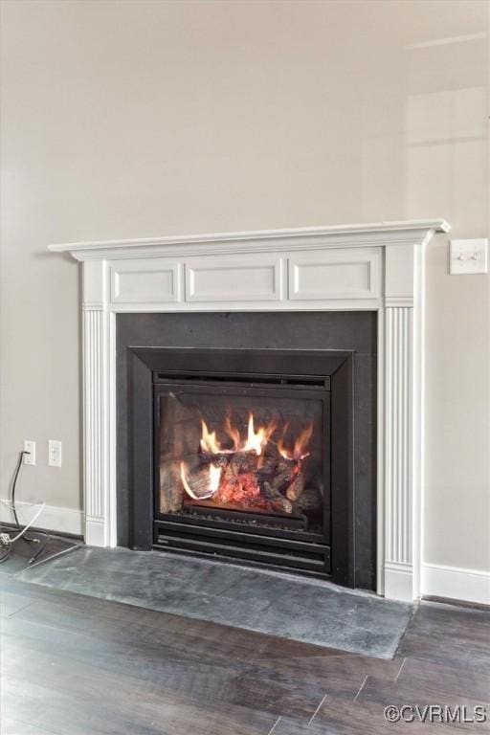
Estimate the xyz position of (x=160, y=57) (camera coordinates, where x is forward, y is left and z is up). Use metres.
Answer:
(2.88, 0.35, 1.28)

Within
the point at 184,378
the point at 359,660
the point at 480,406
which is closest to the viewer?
the point at 359,660

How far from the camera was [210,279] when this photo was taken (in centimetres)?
276

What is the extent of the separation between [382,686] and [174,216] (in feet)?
6.28

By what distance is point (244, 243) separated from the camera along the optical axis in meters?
2.64

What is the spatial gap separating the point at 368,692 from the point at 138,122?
233 cm

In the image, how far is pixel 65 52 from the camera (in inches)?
122

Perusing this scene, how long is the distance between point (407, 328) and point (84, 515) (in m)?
1.67

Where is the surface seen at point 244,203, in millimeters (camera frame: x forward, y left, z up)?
(2736, 2, 646)

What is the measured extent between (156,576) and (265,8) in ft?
7.25

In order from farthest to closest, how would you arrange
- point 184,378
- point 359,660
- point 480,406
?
point 184,378, point 480,406, point 359,660

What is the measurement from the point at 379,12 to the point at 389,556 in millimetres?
1921

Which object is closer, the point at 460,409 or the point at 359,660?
the point at 359,660

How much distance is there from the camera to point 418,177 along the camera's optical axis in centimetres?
243

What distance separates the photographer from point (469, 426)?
94.8 inches

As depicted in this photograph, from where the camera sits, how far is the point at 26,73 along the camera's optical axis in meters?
3.20

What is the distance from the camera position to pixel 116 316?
9.88ft

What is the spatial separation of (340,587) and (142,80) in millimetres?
2193

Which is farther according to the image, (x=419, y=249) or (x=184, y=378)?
(x=184, y=378)

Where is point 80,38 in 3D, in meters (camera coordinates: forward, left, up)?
(3.05, 0.72, 1.44)

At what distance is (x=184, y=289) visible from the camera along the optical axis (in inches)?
110

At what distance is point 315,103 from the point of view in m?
2.59

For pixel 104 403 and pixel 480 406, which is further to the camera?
pixel 104 403
